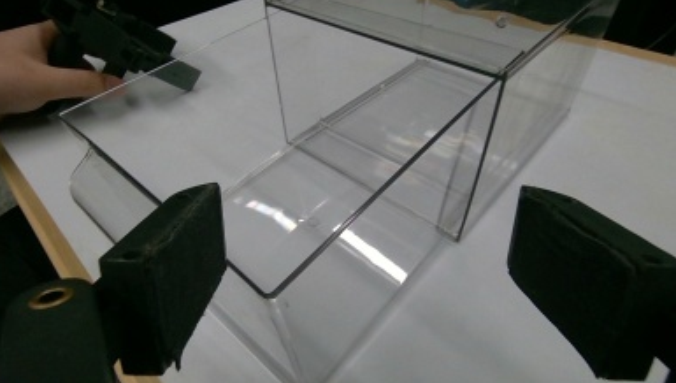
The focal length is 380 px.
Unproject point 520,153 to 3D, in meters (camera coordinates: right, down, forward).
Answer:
(0.120, -0.025, 0.251)

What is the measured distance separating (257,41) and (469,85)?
0.14 meters

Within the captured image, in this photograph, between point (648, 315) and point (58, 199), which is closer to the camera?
point (648, 315)

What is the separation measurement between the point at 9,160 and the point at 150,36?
0.18 m

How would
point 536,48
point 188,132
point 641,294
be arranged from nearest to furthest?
point 641,294
point 536,48
point 188,132

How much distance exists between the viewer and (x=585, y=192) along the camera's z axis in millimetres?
260

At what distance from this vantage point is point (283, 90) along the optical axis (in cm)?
26.9

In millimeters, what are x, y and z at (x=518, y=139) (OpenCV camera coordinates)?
(107, -31, 226)

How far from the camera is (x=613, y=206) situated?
0.25 meters

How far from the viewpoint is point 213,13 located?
1.735ft

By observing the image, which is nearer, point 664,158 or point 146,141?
point 146,141

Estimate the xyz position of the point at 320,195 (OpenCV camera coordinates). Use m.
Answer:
(-0.012, 0.003, 0.263)

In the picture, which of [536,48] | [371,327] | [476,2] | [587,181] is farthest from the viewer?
[476,2]

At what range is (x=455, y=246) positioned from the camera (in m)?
0.23

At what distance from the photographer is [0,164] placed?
0.30m

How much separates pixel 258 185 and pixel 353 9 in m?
0.13

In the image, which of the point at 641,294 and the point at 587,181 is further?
the point at 587,181

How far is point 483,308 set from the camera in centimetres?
20.1

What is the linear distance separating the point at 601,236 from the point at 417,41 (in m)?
0.13

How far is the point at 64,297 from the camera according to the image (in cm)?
6.1

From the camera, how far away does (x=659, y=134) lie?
0.996ft

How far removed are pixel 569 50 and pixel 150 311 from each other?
0.831 ft
